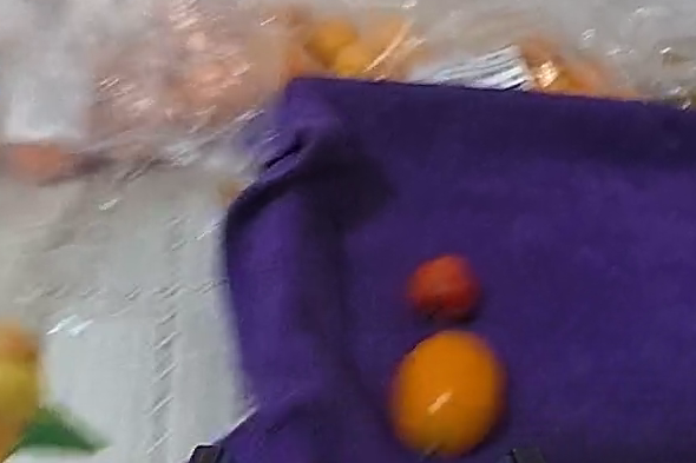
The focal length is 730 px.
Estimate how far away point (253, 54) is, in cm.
30.3
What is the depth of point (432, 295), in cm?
24.2
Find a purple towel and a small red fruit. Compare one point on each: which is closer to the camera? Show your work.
Purple towel: pixel (616, 290), depth ≈ 27.3 cm
Small red fruit: pixel (441, 284), depth ≈ 24.2 cm
Comparison: 24.2 < 27.3
Answer: small red fruit
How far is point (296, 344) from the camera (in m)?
0.198
